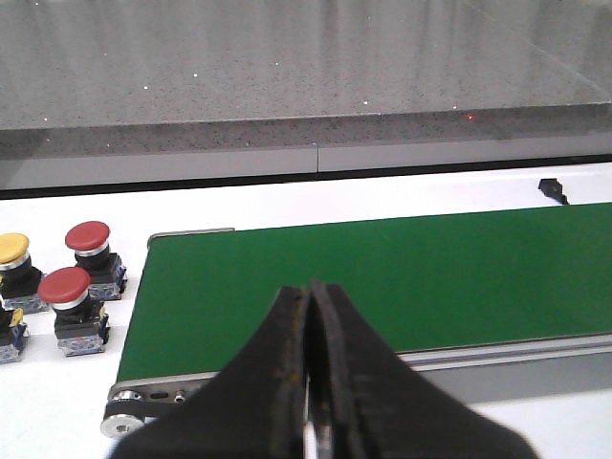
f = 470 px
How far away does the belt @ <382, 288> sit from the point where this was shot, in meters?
0.378
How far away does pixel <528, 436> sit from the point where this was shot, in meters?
0.352
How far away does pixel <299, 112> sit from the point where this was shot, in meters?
0.582
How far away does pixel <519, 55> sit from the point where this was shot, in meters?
0.741
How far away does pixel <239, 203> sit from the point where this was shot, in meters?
0.593
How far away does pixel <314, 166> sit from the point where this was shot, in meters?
0.630
